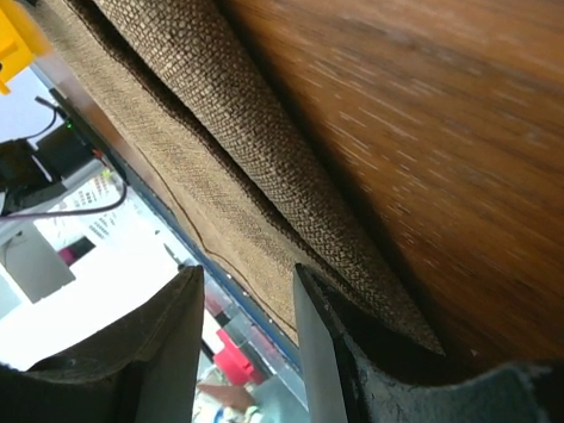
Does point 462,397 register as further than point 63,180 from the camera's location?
No

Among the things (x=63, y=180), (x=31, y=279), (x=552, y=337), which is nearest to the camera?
(x=552, y=337)

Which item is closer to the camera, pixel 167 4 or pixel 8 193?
pixel 167 4

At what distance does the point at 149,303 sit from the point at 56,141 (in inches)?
22.40

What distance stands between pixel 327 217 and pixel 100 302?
2.692m

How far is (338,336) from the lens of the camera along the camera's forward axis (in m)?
0.091

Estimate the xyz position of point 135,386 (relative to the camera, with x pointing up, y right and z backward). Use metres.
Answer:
(-0.025, -0.021, -0.065)

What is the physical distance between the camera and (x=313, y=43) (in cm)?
6.5

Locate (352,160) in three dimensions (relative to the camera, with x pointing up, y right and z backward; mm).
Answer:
(9, 12, -80)

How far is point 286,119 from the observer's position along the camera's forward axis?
0.087 meters

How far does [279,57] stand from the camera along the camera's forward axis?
0.076m

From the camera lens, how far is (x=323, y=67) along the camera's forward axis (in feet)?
0.221

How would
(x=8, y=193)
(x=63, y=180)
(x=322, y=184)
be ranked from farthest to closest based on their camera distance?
(x=63, y=180) > (x=8, y=193) > (x=322, y=184)

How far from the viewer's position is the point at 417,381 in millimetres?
63

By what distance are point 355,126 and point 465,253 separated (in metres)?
0.025

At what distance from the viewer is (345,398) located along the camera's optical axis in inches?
3.04

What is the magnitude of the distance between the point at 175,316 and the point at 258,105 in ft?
0.155

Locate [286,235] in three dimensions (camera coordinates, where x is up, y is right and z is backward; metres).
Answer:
(-0.006, 0.001, -0.115)

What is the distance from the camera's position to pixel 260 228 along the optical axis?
140 mm

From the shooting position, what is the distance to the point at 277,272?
169 millimetres

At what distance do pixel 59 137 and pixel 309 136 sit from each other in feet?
1.962

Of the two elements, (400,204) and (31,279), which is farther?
(31,279)

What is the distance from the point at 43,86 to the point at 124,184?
37.7 centimetres
